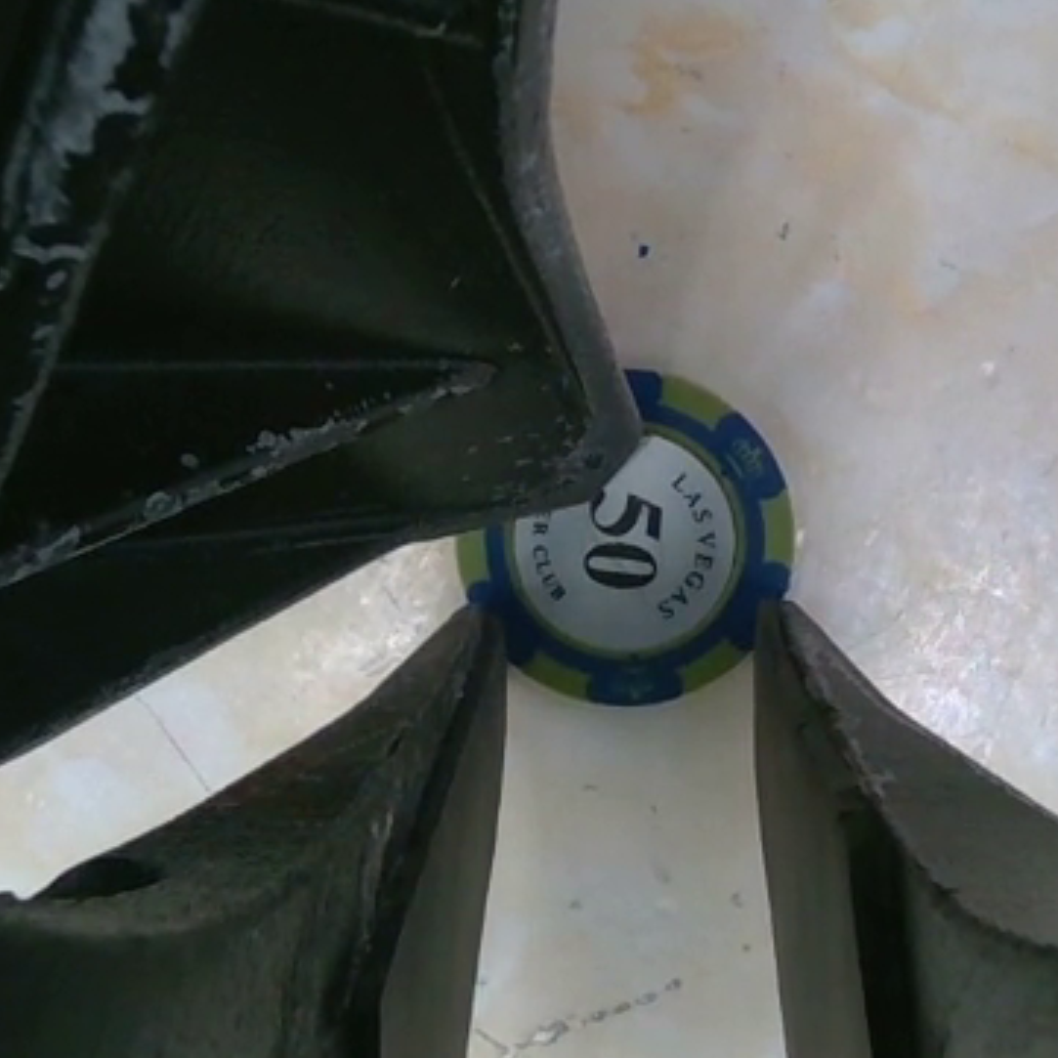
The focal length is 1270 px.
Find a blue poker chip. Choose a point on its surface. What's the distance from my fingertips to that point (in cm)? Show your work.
Where the fingertips would meet: at (629, 626), depth ≈ 14.9 cm
Blue poker chip: at (622, 581), depth ≈ 15.0 cm
Forward = object depth - fingertip depth = 15.0 - 14.9 = 0.1 cm
Right of the fingertips ≈ -0.1 cm
Down from the fingertips ≈ -0.5 cm
Straight-line distance = √(forward² + right² + down²) = √(0.1² + (-0.1)² + (-0.5)²) = 0.5 cm
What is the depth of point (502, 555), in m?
0.150
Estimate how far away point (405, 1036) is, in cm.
8.2
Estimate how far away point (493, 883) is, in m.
0.155
